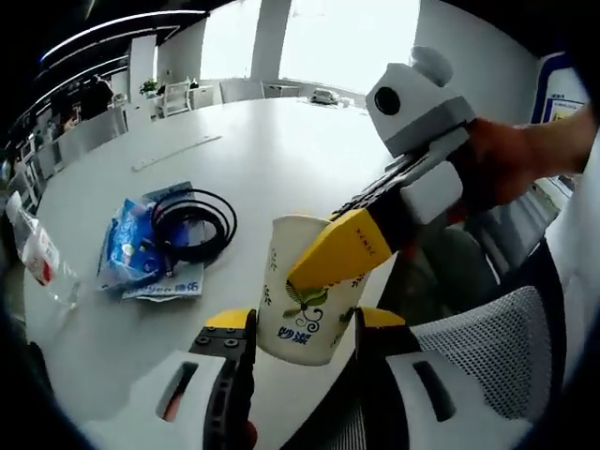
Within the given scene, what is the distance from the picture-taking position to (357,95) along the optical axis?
6.822 ft

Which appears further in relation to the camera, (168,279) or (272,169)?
(272,169)

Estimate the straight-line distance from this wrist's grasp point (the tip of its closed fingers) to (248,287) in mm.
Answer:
102

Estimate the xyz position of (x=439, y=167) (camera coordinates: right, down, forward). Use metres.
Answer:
(0.061, -0.026, 0.073)

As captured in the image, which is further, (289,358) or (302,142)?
(302,142)

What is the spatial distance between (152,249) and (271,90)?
256.8 cm

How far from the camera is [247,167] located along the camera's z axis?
402 millimetres

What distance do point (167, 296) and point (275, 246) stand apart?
14.8 centimetres

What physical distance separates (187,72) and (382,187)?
558.4 centimetres

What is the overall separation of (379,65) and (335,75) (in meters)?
0.619

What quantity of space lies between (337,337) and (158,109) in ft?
12.313

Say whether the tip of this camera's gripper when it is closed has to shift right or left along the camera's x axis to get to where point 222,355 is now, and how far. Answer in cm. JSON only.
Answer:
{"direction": "left", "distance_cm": 3.1}

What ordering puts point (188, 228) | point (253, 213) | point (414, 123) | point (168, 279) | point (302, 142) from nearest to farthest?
point (414, 123) < point (168, 279) < point (188, 228) < point (253, 213) < point (302, 142)

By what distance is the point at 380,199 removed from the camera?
82 mm

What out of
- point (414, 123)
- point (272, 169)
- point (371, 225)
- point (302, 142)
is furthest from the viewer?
point (302, 142)

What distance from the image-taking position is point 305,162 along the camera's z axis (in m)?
0.457

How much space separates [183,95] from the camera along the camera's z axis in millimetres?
2255

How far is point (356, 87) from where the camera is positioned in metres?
2.050

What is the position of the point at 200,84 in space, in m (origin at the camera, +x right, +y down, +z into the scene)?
(-2.343, -3.076, 3.120)

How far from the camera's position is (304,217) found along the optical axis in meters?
0.096

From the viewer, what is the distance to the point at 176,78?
3.226 metres

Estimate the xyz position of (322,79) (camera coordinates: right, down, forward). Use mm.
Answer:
(221, -1980, 2188)

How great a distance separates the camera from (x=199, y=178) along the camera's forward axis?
0.347 m

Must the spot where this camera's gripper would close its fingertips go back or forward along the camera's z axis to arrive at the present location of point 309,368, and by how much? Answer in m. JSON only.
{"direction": "forward", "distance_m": 0.024}

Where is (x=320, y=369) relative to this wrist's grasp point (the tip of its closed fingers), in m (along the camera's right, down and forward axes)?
(0.016, 0.086, 0.024)

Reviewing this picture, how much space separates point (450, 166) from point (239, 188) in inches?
12.92

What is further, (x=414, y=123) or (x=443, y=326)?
(x=443, y=326)
